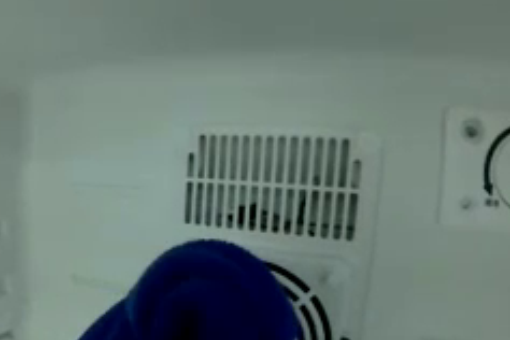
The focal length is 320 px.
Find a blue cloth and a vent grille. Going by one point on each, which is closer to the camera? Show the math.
Blue cloth: at (205, 328), depth ≈ 9.5 cm
Vent grille: at (276, 183), depth ≈ 15.2 cm
Comparison: 9.5 < 15.2
Closer: blue cloth
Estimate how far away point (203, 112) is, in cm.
15.8
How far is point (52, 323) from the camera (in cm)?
20.2
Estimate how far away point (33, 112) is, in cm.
19.0
